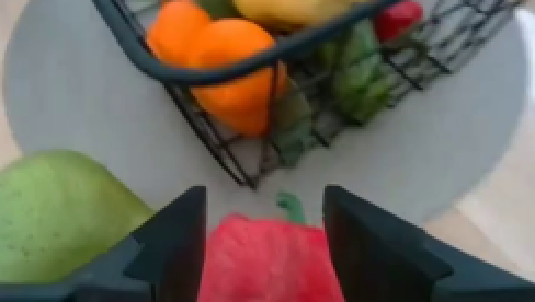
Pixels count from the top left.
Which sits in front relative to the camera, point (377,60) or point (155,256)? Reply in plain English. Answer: Point (155,256), it seems.
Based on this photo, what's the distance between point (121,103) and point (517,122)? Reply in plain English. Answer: approx 24.6cm
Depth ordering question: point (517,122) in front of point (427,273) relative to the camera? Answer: No.
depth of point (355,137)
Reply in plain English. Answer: Roughly 22.7cm.
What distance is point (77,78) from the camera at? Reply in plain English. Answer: It's roughly 25.2cm from the lens.
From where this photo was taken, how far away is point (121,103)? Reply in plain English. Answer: It's about 24.1cm away.
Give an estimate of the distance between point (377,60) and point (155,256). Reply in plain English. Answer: Close to 18.3cm.
